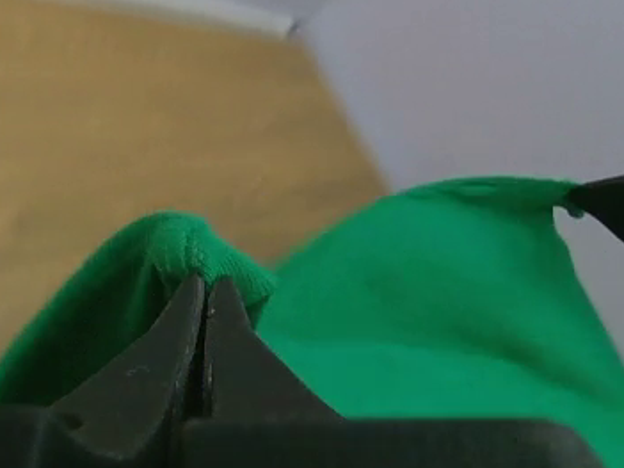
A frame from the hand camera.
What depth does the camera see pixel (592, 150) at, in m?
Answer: 0.820 m from the camera.
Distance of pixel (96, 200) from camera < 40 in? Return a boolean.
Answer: True
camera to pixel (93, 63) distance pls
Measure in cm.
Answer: About 58.6 cm.
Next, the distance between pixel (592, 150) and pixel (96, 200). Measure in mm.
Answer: About 574 mm, straight-line.
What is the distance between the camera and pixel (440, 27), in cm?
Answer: I'd say 89.4 cm.
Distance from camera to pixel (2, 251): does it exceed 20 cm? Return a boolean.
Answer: True
